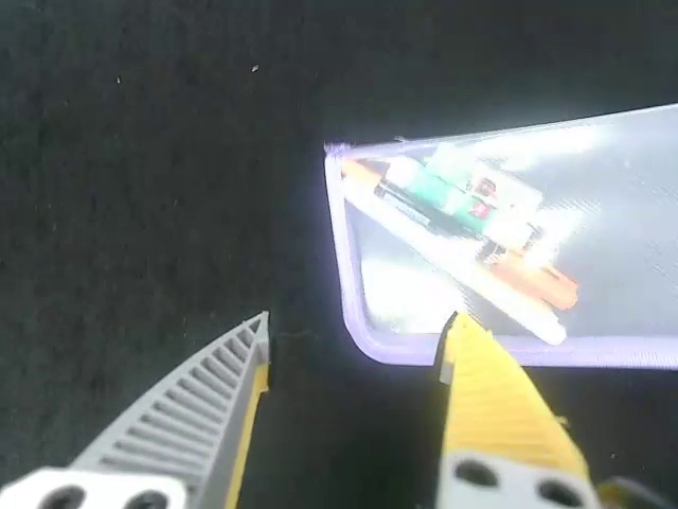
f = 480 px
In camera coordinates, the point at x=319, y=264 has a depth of 29cm.
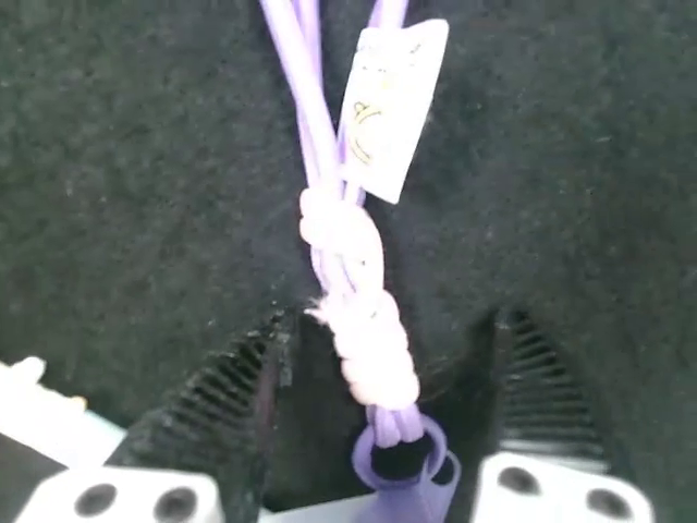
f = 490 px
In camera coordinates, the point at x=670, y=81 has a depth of 12cm.
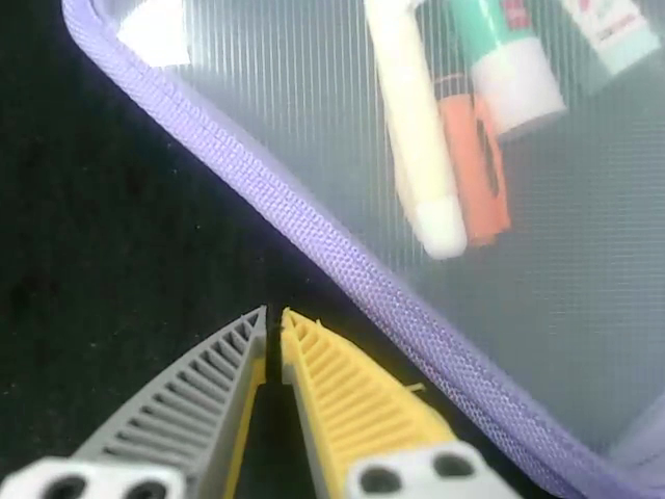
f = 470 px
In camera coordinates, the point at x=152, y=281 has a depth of 15cm.
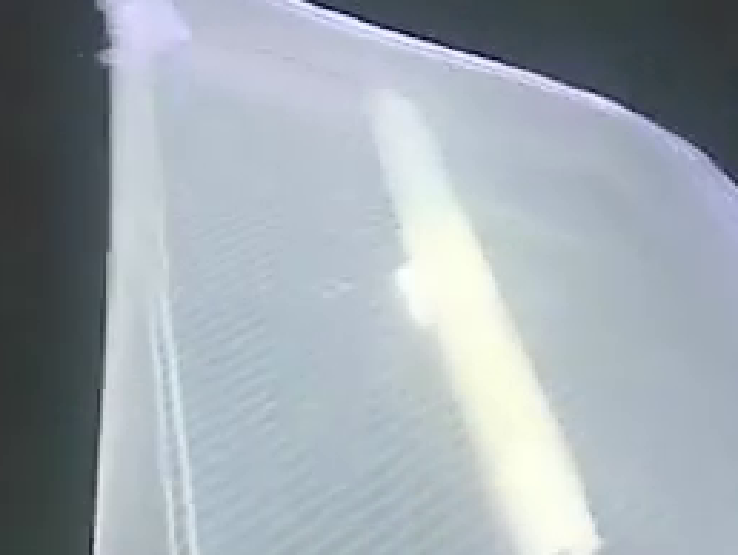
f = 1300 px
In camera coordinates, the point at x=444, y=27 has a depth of 30cm.
